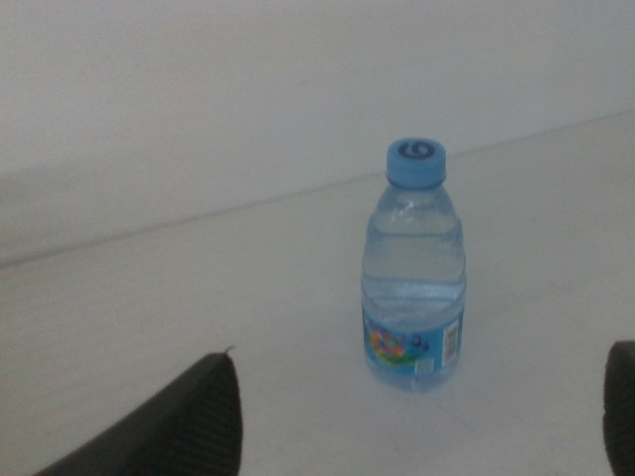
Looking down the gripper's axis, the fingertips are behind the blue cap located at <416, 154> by 19.9 cm.
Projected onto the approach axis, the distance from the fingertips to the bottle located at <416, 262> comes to 19.6 cm.
